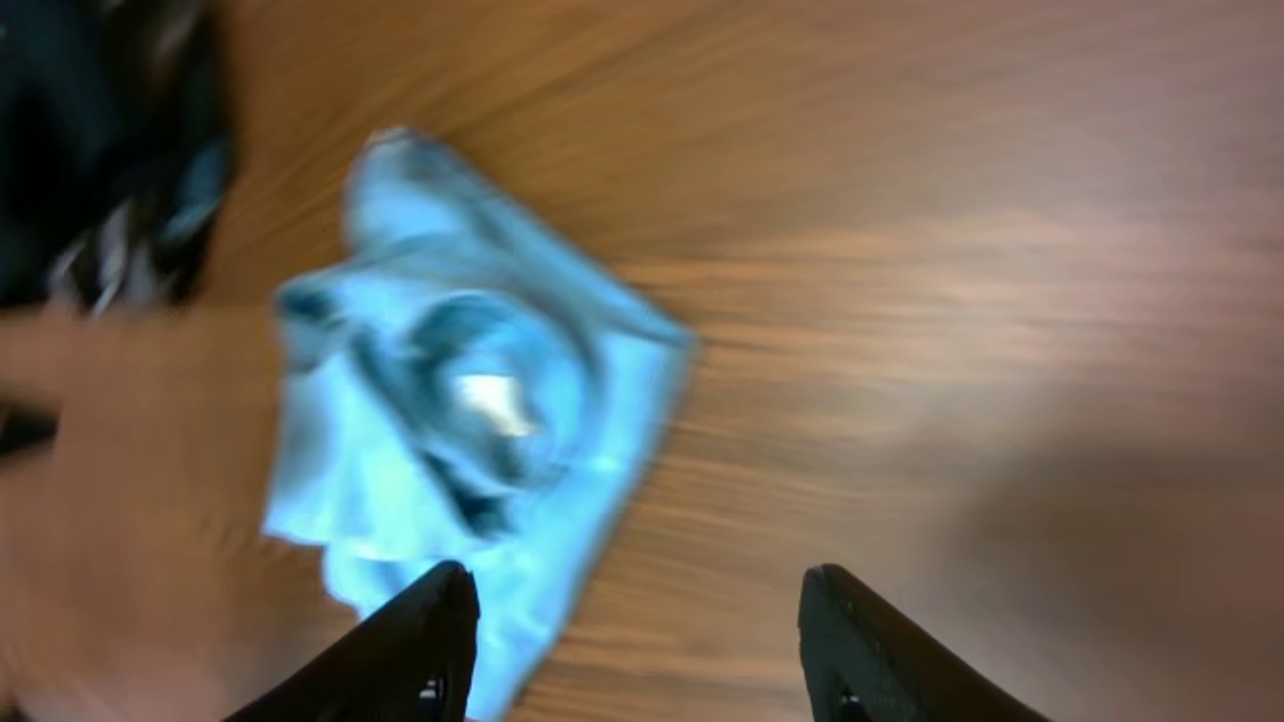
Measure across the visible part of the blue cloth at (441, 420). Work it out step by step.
Real span ≈ 20.9 cm
Endpoints: (327, 583), (564, 245)
Apparent span = √((564 - 327)² + (583 - 245)²) = 413 px
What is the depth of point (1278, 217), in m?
0.18
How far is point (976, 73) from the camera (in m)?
0.21
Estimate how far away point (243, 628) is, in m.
0.47
